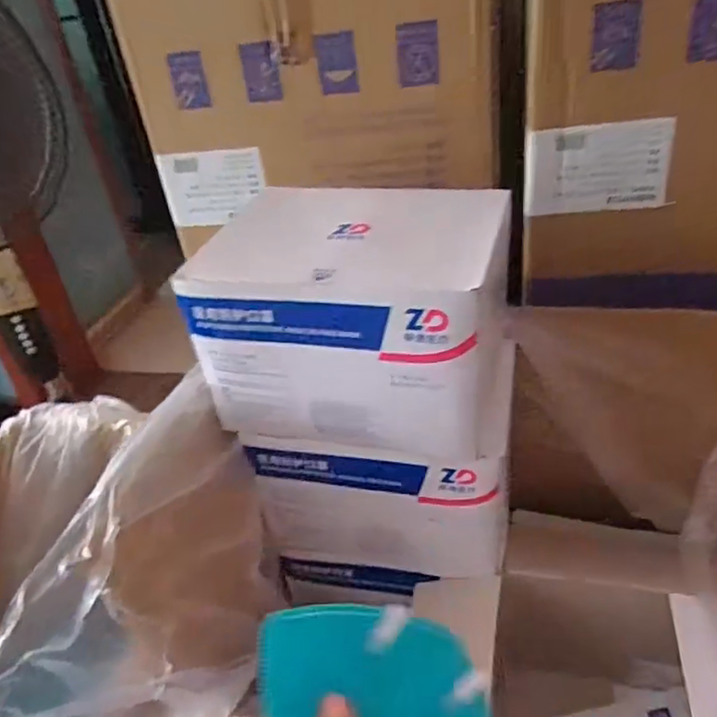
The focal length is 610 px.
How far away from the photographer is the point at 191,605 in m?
0.557

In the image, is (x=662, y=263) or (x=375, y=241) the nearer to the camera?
(x=375, y=241)

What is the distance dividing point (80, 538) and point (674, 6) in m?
0.677

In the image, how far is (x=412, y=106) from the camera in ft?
2.113

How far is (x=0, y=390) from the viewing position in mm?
1826

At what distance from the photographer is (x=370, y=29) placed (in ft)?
2.008

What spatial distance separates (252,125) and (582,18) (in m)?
0.353

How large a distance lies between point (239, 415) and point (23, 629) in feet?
0.812

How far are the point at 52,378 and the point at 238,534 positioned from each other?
0.754 m

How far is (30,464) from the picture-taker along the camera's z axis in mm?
924

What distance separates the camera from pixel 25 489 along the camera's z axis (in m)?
0.911

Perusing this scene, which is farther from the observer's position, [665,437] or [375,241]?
[665,437]

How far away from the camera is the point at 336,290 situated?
18.91 inches

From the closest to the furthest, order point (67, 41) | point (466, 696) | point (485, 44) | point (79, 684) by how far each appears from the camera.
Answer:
point (466, 696)
point (79, 684)
point (485, 44)
point (67, 41)

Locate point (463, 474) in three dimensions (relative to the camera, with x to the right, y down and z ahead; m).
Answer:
(0.098, 0.108, 0.571)

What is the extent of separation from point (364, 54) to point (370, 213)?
0.607ft

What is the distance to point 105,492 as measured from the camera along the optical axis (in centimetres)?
49.5

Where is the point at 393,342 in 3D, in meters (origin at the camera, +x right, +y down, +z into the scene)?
(0.027, -0.013, 0.486)

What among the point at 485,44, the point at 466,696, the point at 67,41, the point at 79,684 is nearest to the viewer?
the point at 466,696

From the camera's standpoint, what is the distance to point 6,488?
2.955ft

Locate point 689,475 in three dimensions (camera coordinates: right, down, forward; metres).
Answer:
(0.376, 0.133, 0.696)

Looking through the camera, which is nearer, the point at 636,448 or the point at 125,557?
the point at 125,557

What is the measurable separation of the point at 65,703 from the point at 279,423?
27.7cm
